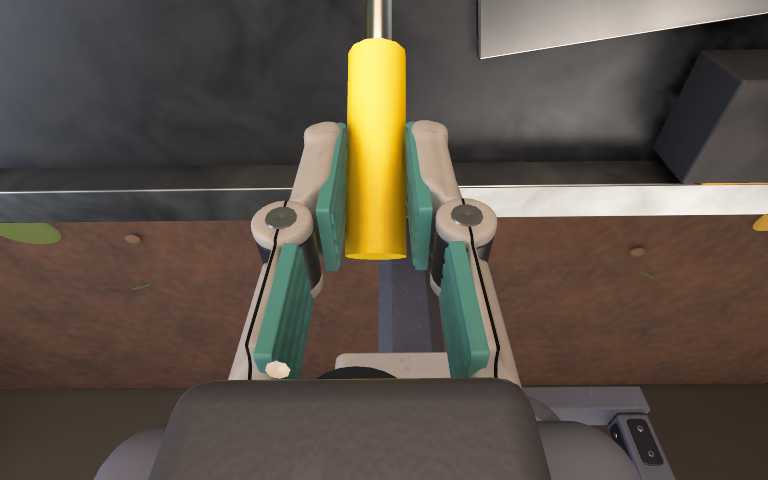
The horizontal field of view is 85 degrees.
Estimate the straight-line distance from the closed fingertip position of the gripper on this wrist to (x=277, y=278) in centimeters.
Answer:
5.6

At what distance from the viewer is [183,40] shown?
0.954 feet

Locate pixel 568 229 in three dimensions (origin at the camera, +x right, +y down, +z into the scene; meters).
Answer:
(0.695, -0.040, 1.589)

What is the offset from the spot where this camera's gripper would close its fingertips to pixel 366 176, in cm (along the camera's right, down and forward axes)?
(-0.3, 0.0, -0.5)

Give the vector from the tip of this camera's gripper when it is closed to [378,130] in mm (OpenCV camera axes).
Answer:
(1, -15, -3)

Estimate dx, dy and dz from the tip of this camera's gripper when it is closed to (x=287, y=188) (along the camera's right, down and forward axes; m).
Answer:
(-0.076, -0.022, 0.206)

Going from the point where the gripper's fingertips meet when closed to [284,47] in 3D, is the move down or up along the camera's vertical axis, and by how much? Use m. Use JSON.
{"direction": "up", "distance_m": 0.115}

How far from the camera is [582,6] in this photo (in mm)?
268

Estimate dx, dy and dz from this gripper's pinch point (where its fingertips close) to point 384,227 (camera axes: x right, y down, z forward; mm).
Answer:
(3, 16, -7)

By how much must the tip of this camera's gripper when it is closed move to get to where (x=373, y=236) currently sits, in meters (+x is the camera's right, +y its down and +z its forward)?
(-0.001, 0.018, -0.008)

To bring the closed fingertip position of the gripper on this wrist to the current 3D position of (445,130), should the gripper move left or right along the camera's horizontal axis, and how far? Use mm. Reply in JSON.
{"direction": "right", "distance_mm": 22}

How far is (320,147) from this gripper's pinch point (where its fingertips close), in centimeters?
2.1

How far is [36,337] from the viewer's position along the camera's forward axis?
6.937ft

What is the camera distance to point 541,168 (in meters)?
0.354

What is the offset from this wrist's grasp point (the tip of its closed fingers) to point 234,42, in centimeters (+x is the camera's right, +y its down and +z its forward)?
(-10.1, -11.7, 15.7)

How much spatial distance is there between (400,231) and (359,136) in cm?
3.3

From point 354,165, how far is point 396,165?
0.013m

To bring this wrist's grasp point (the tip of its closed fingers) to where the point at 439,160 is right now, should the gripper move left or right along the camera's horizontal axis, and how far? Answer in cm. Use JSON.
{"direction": "right", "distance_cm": 1.8}

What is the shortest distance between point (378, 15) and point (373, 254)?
3.22 inches

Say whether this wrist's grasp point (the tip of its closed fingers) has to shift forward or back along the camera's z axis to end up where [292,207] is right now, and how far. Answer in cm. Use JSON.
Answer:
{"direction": "back", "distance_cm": 2.9}
